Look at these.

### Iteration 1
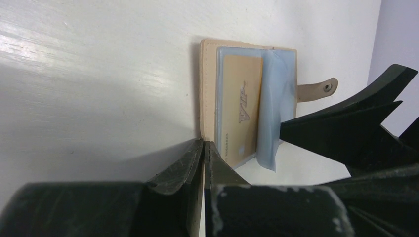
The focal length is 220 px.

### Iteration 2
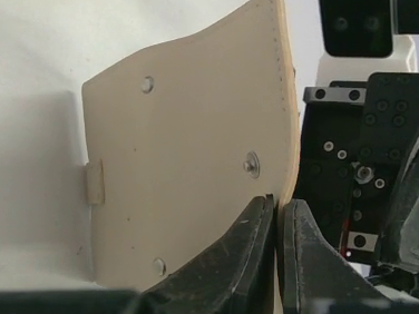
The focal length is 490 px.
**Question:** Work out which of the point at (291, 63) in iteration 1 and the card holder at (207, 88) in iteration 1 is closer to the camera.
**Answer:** It's the card holder at (207, 88) in iteration 1.

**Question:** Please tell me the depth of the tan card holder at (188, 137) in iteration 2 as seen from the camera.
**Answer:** I'd estimate 7 inches.

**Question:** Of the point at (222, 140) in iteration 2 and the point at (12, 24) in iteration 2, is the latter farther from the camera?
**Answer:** yes

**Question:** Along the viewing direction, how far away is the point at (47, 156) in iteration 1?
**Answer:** 4 inches.

